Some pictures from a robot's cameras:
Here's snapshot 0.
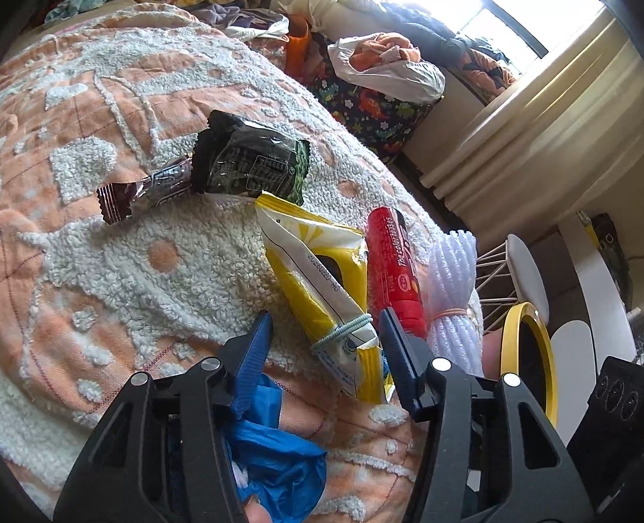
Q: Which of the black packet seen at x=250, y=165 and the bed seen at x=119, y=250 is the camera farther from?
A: Farther: the black packet
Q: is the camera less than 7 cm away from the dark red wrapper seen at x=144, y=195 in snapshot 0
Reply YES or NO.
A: NO.
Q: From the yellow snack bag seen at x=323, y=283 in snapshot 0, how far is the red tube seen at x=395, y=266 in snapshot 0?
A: Roughly 6 cm in a straight line.
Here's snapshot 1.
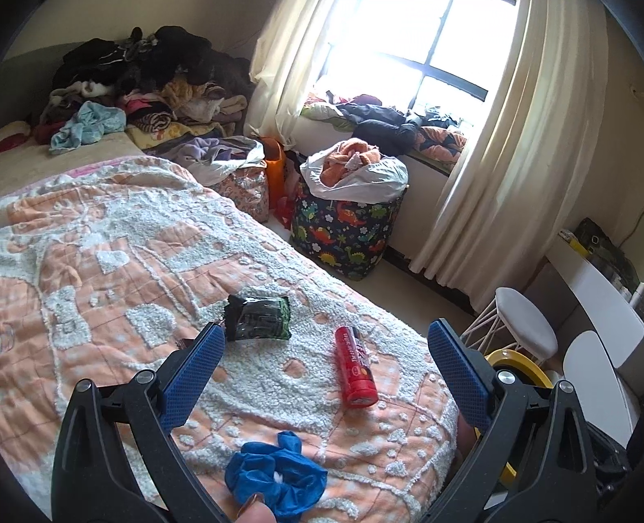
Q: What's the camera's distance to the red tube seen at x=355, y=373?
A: Looks like 23 cm.
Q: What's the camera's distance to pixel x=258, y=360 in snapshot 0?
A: Close to 9 cm.
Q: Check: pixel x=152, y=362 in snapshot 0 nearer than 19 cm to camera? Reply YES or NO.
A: YES.
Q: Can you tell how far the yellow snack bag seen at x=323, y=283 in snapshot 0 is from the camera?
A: 11 cm from the camera.
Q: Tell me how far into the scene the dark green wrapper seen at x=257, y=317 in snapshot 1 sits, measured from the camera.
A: It's about 24 cm away.
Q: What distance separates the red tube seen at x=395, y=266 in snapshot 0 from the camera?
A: It's roughly 15 cm from the lens.
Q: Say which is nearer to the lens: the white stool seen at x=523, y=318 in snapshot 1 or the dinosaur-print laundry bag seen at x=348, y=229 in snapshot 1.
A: The closer one is the white stool.
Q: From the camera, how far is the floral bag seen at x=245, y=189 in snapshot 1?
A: Maybe 122 cm.
